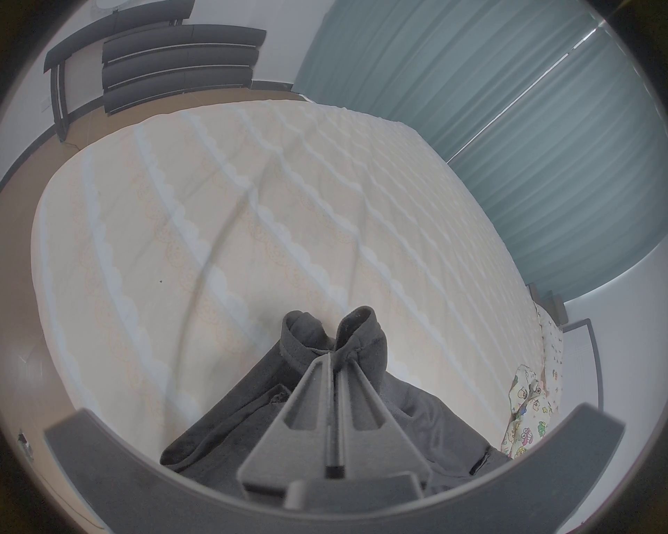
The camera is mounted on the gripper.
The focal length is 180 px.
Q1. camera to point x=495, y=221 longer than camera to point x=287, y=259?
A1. Yes.

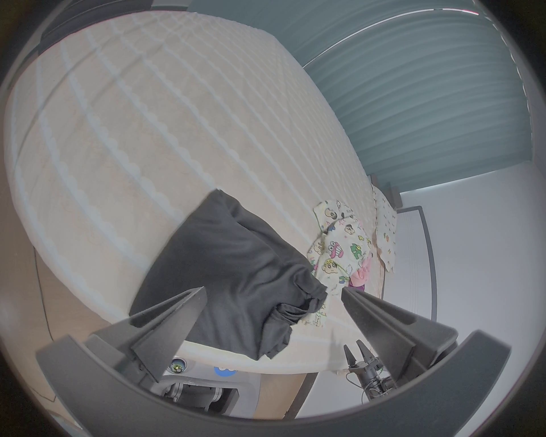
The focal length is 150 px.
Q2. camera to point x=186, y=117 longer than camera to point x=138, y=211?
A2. Yes.

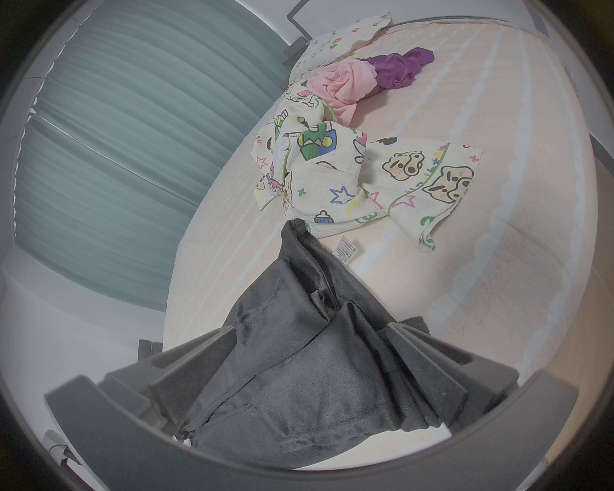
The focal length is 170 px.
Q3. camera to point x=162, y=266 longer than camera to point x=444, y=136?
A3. Yes.

